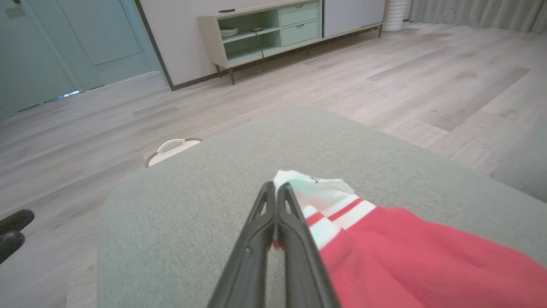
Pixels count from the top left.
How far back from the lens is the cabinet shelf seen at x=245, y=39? 1.81 meters
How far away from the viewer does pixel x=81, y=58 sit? 2.18 meters
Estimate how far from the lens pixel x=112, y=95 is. 2.08 meters
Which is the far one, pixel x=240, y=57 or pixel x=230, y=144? pixel x=240, y=57
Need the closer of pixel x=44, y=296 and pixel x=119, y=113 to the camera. pixel x=44, y=296
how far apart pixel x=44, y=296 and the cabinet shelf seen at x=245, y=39 2.01 meters
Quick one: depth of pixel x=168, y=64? 1.78 meters
